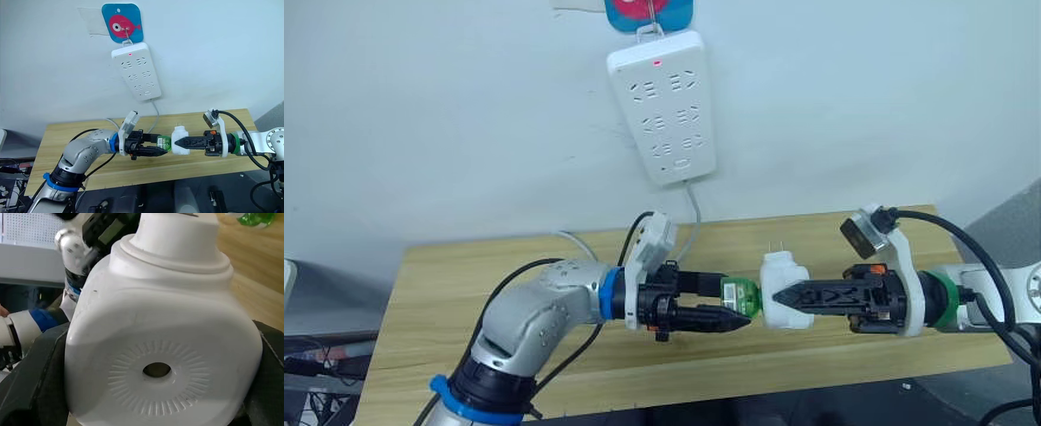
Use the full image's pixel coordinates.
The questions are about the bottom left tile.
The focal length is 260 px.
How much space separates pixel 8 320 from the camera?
335mm

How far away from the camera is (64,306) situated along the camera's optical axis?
0.393 meters

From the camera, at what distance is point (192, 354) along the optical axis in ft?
0.244

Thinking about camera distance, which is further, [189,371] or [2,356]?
[2,356]

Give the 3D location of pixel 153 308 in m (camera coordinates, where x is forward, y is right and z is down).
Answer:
(0.066, 0.003, -0.003)

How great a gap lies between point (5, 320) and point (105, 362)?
0.308m

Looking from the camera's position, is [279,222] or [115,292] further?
[279,222]

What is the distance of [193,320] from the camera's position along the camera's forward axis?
2.67 inches

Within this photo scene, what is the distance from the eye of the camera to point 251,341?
0.072 metres

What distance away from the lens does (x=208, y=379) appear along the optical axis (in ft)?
0.262

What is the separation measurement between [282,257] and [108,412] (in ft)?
1.046

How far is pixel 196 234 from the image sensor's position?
0.217 ft

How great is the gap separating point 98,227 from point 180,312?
0.135 meters

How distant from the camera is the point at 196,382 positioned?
81 millimetres

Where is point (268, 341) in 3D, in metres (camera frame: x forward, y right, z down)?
(0.077, 0.036, 0.006)
